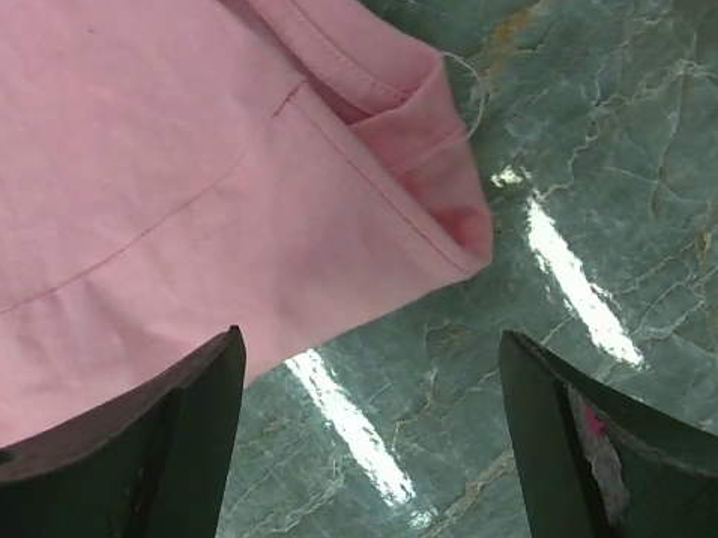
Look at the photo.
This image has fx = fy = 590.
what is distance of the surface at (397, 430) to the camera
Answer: Roughly 20.2 centimeters.
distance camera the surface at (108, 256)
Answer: Roughly 20.0 centimeters.
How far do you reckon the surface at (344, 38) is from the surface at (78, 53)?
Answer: Roughly 8.7 centimeters.
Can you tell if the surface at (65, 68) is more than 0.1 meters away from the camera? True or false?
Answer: True.
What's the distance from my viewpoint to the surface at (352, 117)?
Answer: Roughly 18.0 centimeters.
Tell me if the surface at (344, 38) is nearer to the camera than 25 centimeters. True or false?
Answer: True.
